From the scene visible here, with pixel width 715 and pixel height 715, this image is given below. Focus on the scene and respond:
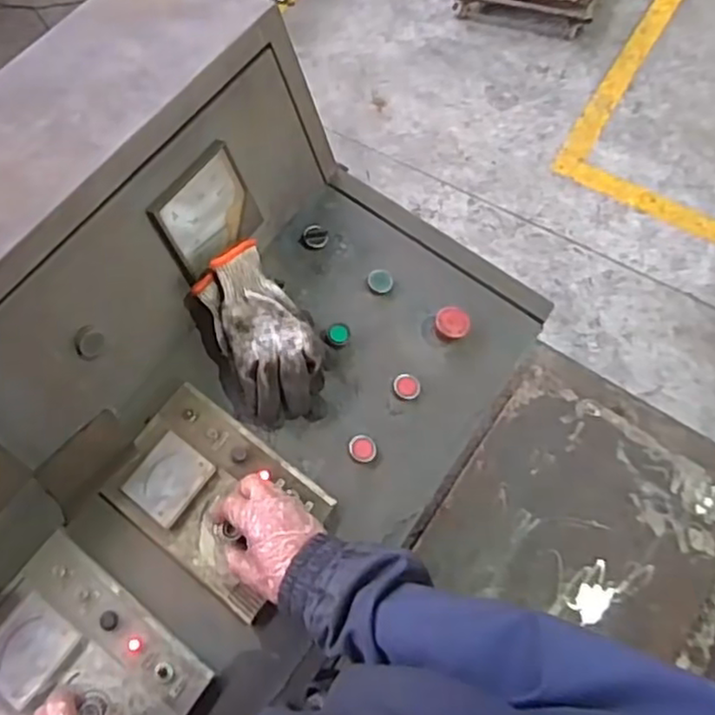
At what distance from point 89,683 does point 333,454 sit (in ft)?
1.086

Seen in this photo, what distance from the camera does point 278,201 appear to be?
0.804 metres

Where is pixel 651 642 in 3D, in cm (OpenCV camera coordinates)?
(53.5, 53.4, 146.7)

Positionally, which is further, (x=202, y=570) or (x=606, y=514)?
(x=606, y=514)

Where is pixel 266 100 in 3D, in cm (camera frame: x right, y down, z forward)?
(-10.8, -30.1, 73.7)

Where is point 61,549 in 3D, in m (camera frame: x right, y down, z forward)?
(-0.289, 0.185, 0.616)

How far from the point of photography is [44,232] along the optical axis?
1.771ft

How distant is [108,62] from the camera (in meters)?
0.630

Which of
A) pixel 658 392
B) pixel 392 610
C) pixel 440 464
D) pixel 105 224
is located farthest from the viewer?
pixel 658 392

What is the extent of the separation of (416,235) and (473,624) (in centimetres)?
51.3

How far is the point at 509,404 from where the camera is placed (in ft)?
5.506

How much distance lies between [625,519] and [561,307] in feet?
3.751

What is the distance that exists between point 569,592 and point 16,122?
4.501 ft

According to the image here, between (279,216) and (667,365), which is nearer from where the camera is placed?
(279,216)

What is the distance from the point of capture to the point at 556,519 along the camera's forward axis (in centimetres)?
155.6

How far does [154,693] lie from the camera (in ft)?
2.000

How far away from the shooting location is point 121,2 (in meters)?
0.677

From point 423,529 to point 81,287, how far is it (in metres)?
1.056

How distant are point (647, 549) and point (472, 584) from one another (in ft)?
1.268

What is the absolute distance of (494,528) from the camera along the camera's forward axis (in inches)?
59.28

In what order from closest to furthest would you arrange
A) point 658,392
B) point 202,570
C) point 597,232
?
point 202,570 < point 658,392 < point 597,232

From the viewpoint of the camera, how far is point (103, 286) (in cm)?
61.8

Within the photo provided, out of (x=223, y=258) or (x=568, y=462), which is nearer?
(x=223, y=258)
